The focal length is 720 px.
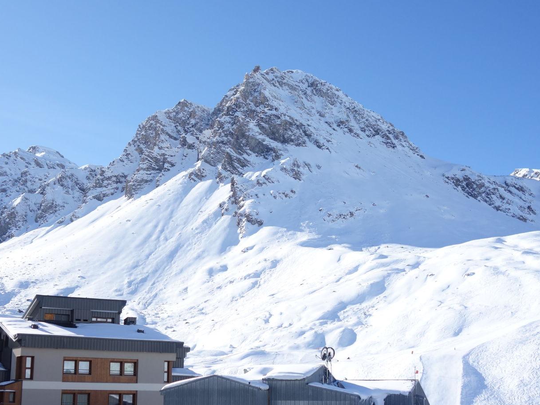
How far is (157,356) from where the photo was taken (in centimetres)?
4751

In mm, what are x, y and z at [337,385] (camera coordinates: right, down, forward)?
(3450, 9467, 37229)

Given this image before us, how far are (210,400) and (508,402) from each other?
4826 cm

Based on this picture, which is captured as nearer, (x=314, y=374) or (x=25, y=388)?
(x=314, y=374)

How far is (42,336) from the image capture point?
43.8 m

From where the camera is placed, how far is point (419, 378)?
259 ft

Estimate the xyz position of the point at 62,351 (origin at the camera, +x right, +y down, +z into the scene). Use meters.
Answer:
(-13.14, 9.52, 44.60)

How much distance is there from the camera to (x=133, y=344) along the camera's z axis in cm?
4668

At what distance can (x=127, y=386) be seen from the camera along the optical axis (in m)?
46.1

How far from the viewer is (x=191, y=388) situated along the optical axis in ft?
114

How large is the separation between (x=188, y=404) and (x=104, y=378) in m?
12.9

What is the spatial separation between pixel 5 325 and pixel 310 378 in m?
22.4

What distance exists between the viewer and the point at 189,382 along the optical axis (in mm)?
34658

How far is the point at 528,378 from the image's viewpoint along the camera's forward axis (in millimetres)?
76782

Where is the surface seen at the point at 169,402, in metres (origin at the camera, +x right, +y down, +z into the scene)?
(-4.94, 9.86, 34.89)

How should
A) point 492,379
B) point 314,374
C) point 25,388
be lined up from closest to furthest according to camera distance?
1. point 314,374
2. point 25,388
3. point 492,379

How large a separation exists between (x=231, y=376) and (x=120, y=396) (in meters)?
14.4

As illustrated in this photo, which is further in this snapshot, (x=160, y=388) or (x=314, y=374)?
(x=160, y=388)

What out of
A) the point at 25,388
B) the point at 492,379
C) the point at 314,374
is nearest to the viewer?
the point at 314,374

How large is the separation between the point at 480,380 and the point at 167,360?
4238cm

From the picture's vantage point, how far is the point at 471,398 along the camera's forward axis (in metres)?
74.4

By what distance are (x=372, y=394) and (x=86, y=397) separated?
18.8 m

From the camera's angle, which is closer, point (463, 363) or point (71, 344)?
point (71, 344)
